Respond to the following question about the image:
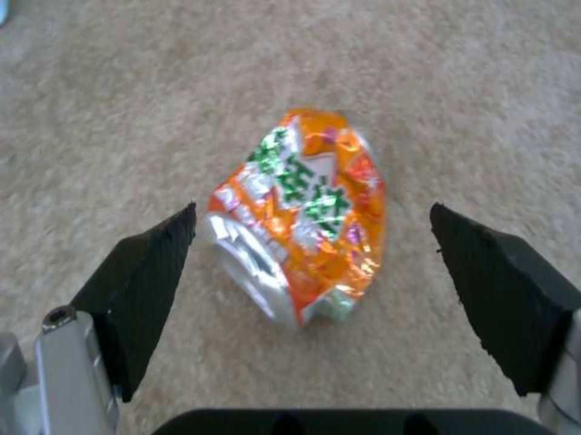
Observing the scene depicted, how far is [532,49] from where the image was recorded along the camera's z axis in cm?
26.6

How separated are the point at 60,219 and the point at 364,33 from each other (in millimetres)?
269

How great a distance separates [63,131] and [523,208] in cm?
34.6

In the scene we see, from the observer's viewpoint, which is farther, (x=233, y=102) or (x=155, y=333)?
(x=233, y=102)

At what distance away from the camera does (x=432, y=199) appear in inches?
8.32

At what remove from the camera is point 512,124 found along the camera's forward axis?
0.777 feet

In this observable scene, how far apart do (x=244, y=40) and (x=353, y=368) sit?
0.729ft

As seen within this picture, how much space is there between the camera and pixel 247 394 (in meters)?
0.165

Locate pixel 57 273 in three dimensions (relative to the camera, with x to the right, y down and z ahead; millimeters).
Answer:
(-151, 28, 187)

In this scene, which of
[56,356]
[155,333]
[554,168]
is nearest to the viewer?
[56,356]

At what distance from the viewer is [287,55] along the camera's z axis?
258mm

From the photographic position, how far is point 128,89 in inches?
9.49

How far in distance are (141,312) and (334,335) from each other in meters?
0.120

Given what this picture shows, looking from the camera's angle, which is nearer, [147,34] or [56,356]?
[56,356]

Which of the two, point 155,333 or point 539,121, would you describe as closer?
point 155,333

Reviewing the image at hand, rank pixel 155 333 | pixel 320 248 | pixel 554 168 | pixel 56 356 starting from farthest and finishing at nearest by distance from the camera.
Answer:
pixel 554 168 > pixel 320 248 > pixel 155 333 > pixel 56 356

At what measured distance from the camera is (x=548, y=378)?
7.2cm

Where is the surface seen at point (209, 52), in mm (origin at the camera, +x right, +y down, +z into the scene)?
(-73, -108, 258)

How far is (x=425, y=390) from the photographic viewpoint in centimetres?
16.8

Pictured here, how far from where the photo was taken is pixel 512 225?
0.206 m

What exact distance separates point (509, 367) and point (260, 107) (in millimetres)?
203

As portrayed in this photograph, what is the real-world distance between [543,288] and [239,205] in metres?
0.130

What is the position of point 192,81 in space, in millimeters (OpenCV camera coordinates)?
(-83, -85, 246)
